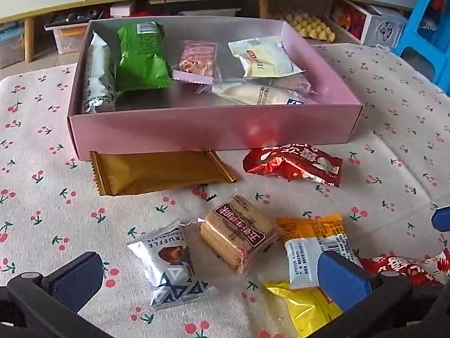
Q1. I need the length of the red packet at 296,163.
A1. Approximately 0.080 m

Q2. Of the yellow packet at 297,304 and the gold bar at 158,169, which lies nearer to the camera?
A2. The yellow packet

Q3. Who's farther from the camera here, the pink box at 213,130 or the biscuit pack at 235,234?
A3. The pink box

Q4. Is the silver truffle packet at 174,266 farther from the camera than the red packet at 296,163, or is it the other way around?
A4. The red packet

